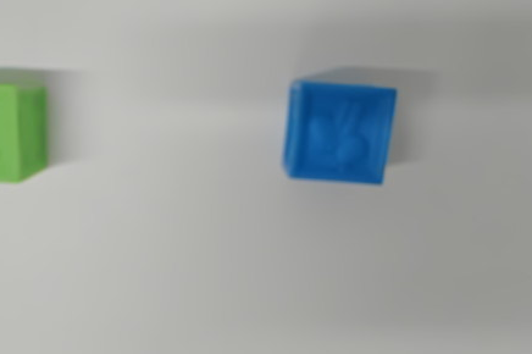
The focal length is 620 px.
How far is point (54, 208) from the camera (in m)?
0.41
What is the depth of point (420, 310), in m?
0.42
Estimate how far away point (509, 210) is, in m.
0.41
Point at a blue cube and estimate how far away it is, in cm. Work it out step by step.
Position in the image: (338, 131)
Edges: (288, 127), (390, 137)
Apparent span = sqrt((390 - 288)^2 + (137 - 127)^2) = 102 px
Physical span: about 5.8 cm
Distance from the camera = focal length * physical span / apparent span = 620 * 5.8 / 102 = 35.3 cm
